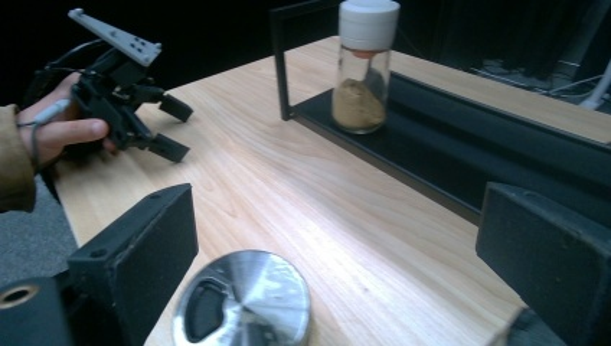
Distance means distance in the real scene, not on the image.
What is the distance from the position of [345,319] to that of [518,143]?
278 millimetres

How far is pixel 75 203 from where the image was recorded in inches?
12.23

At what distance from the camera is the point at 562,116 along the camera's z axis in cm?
40.3

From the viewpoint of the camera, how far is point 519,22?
6.559 ft

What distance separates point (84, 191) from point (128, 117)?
9.1 centimetres

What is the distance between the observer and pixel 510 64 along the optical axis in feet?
6.88

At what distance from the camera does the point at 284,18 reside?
1.089 ft

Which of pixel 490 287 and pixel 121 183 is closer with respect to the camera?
pixel 490 287

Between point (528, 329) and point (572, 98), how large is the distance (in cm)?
220.9

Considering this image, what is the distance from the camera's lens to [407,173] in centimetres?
30.6

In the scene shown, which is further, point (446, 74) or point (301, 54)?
point (301, 54)

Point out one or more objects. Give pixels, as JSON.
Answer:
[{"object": "silver lid", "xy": [242, 302]}]

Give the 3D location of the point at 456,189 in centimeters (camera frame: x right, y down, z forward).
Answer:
(13.9, 1.4, 28.6)

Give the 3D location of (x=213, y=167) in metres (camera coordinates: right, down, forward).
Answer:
(-0.100, -0.007, 0.345)

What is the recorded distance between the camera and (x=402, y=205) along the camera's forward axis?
29.2 cm

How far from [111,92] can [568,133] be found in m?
0.49

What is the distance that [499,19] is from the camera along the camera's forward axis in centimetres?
206.2
